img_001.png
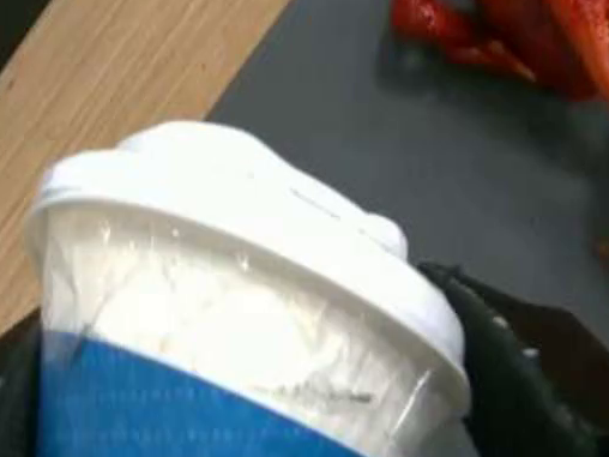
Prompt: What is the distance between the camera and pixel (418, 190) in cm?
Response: Close to 18.8 cm.

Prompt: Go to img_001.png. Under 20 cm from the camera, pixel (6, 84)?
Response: No.

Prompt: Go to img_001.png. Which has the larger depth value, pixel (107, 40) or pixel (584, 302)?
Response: Pixel (107, 40) is farther.

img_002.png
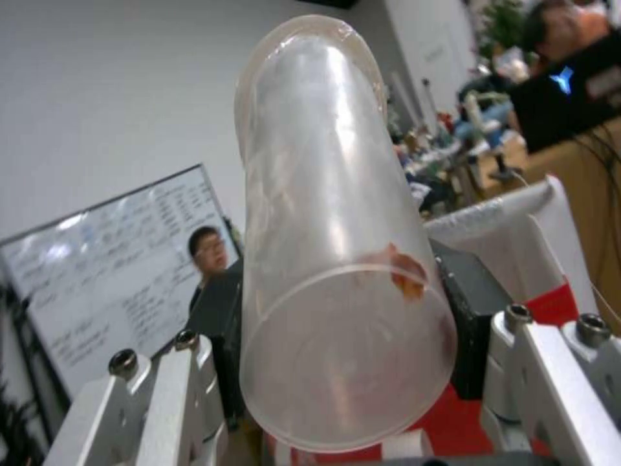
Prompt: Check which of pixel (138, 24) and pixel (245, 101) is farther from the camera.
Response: That would be pixel (138, 24).

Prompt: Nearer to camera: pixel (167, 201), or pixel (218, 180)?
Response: Looks like pixel (167, 201).

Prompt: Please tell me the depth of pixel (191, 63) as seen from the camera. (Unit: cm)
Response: About 281.3 cm.

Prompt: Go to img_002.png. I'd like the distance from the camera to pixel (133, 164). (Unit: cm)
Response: Approximately 227.9 cm.

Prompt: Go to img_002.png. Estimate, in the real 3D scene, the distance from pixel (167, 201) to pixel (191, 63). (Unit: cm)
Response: That's roughly 104.2 cm.

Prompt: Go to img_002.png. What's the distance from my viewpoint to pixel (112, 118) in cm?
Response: It's 223.5 cm away.

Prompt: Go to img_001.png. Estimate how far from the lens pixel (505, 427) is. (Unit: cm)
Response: Maybe 11.3 cm.

